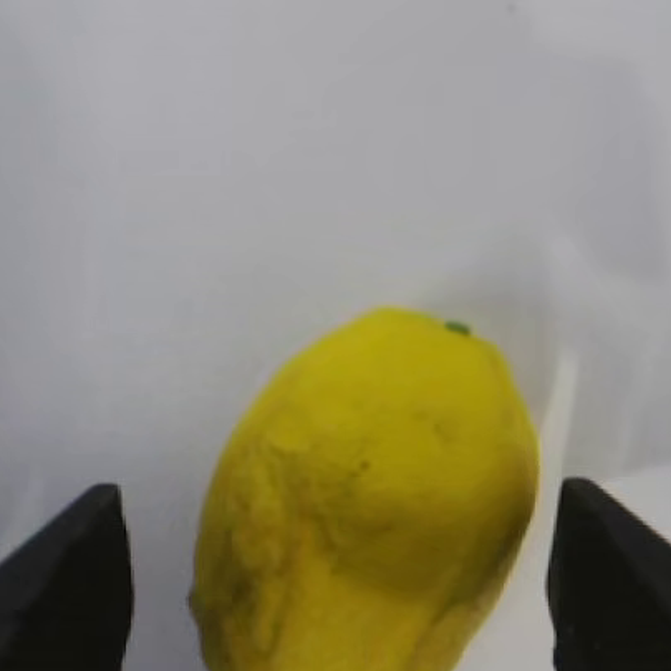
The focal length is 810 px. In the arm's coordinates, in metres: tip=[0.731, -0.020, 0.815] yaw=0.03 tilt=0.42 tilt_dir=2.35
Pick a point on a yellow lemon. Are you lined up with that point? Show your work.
Yellow lemon: at (365, 514)
Where the gripper would land: (333, 538)
Error right in the image ~ 0.006 m
Error up in the image ~ 0.007 m
Image right, in the arm's axes = (cos(yaw), sin(yaw)) = (cos(0.03), sin(0.03)) = (1.000, 0.030)
Image up, in the arm's axes = (-sin(yaw), cos(yaw)) = (-0.030, 1.000)
Move = error right * image right + error up * image up = 0.006 * (1.000, 0.030) + 0.007 * (-0.030, 1.000) = (0.006, 0.007) m
Goal = tip + move = (0.731, -0.020) + (0.006, 0.007) = (0.737, -0.013) m
Length of the move = sqrt(0.006**2 + 0.007**2) = 0.009 m
Lined up (within 0.02 m)? 0.009 < 0.02, so yes
